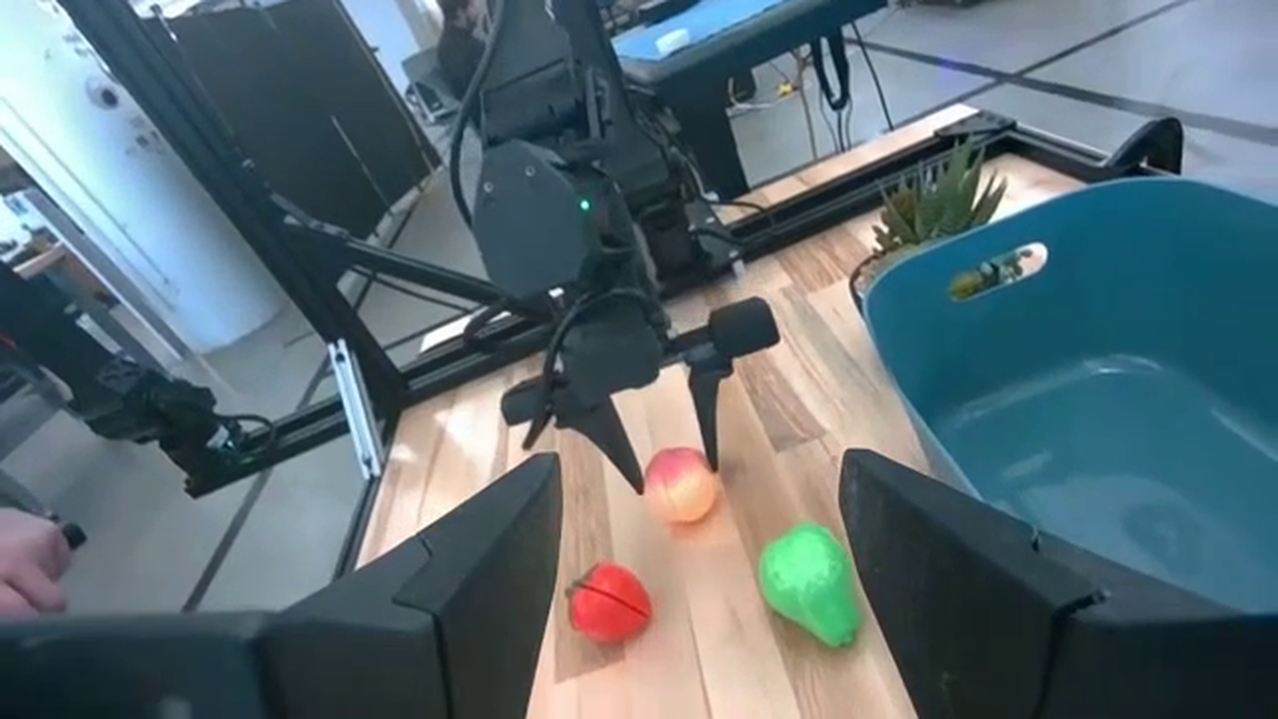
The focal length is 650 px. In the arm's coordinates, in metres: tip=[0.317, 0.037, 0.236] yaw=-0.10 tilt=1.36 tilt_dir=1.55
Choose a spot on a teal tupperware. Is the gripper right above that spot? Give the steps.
Teal tupperware: at (1119, 280)
Going straight down, the gripper lands: below the image
Gap right in the image ≈ 0.222 m
Gap up in the image ≈ 0.263 m
Image right, in the arm's axes = (cos(yaw), sin(yaw)) = (cos(-0.10), sin(-0.10)) = (0.995, -0.100)
Image up, in the arm's axes = (-sin(yaw), cos(yaw)) = (0.100, 0.995)
Move = gap right * image right + gap up * image up = 0.222 * (0.995, -0.100) + 0.263 * (0.100, 0.995) = (0.247, 0.239) m
New position = tip + move = (0.317, 0.037) + (0.247, 0.239) = (0.564, 0.276) m
Distance to move = sqrt(0.247^2 + 0.239^2) = 0.344 m
Lined up (within 0.02 m)? 0.344 >= 0.02, so no
